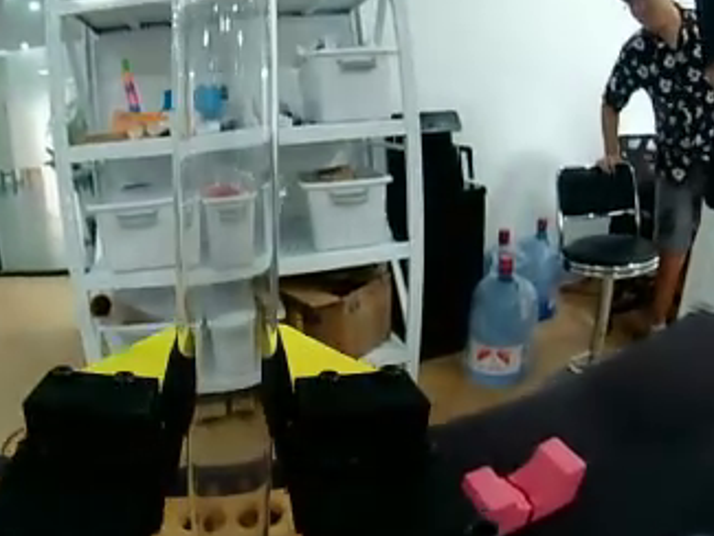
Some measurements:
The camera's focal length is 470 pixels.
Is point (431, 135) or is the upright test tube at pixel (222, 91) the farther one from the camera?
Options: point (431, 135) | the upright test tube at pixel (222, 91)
point (431, 135)
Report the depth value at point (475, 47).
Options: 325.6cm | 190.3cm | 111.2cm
190.3cm
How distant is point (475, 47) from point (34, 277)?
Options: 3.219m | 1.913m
3.219m
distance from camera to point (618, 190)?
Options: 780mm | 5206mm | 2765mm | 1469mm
1469mm
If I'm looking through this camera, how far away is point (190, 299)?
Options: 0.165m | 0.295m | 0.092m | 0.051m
0.092m
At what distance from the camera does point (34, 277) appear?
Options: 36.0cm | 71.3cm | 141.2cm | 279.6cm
279.6cm
